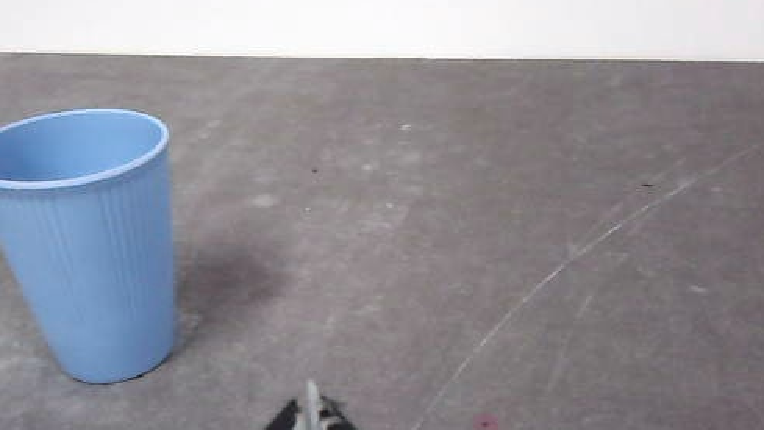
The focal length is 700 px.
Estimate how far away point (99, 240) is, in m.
0.26
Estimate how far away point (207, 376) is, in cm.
33.0
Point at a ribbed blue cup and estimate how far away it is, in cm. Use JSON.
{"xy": [71, 185], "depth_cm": 24.8}
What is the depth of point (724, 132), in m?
0.54
